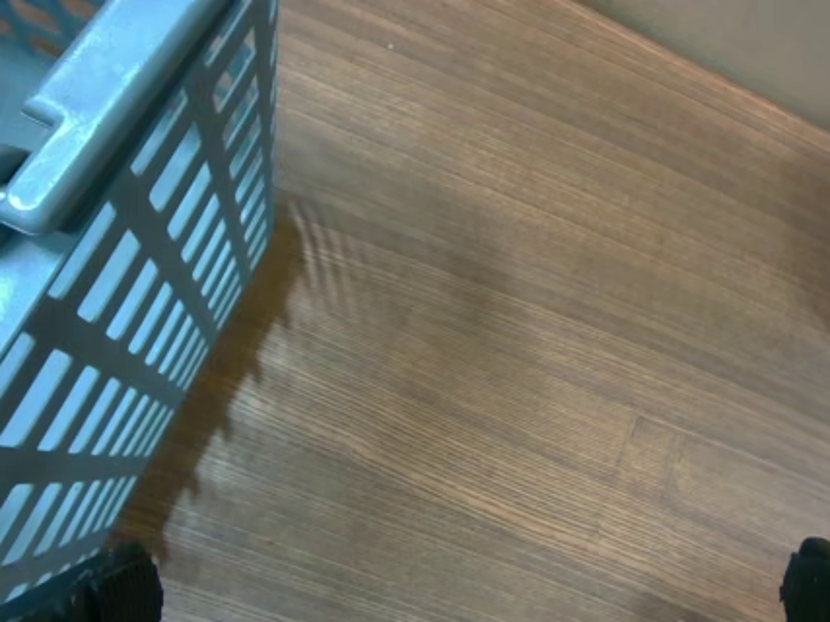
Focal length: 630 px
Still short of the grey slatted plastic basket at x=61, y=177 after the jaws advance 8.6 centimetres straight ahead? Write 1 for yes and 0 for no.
0
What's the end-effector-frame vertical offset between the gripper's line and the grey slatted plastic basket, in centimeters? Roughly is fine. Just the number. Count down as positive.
-5
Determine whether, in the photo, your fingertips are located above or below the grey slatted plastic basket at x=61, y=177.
below
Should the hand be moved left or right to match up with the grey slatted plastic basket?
left
